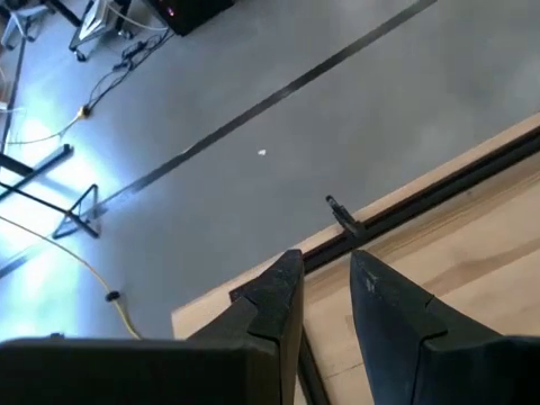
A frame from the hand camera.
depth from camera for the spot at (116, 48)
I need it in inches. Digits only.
124.9
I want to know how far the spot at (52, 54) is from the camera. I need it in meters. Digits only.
3.793
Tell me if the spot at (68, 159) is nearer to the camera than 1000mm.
Nope
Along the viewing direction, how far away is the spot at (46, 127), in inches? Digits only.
123.3
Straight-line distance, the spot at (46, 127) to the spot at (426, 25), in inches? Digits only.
117.1
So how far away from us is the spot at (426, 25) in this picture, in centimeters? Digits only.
168.4
